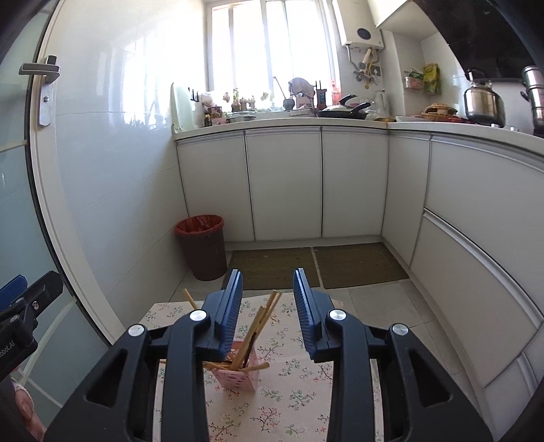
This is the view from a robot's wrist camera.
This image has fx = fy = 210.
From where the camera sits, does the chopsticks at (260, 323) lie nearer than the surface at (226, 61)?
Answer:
yes
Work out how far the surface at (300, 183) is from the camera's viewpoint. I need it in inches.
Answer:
The camera is 43.6 inches from the surface at (300, 183).
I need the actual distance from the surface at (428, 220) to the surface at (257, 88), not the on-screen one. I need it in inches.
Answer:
About 60.5 inches.
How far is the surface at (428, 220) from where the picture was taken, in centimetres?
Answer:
I'd say 69.7 centimetres.
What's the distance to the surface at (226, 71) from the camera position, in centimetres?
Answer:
That's 140.4 centimetres.
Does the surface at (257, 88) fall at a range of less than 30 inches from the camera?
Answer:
no
